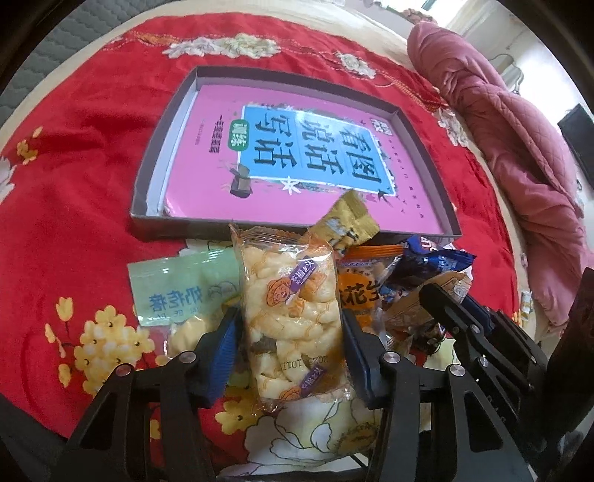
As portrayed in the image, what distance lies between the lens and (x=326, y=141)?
0.756 ft

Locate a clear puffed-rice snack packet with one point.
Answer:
(290,308)

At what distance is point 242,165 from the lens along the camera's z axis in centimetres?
18.8

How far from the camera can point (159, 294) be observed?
12.7cm

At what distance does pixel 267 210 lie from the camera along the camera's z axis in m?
0.179

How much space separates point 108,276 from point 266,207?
0.133m

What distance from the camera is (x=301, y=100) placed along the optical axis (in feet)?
0.827

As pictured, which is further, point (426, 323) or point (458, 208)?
point (458, 208)

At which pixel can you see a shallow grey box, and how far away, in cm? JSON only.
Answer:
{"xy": [149, 178], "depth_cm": 14.3}

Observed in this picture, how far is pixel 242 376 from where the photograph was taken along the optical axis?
12.7 cm

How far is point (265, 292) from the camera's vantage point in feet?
0.322

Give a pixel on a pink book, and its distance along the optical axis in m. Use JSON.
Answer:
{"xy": [297, 148], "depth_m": 0.213}

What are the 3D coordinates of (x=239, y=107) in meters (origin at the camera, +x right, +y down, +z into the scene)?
(-0.060, -0.167, 0.218)

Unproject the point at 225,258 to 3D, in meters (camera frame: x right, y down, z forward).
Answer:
(-0.045, 0.003, 0.152)

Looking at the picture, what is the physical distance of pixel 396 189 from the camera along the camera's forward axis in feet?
0.770

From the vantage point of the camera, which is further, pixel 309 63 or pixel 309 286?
pixel 309 63

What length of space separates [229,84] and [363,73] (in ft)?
0.935

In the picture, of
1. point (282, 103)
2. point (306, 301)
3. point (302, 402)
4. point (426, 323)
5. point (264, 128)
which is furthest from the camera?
point (282, 103)

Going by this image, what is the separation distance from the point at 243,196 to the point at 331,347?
5.20 inches

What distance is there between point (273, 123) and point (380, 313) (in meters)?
0.214

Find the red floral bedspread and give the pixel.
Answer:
(74, 208)
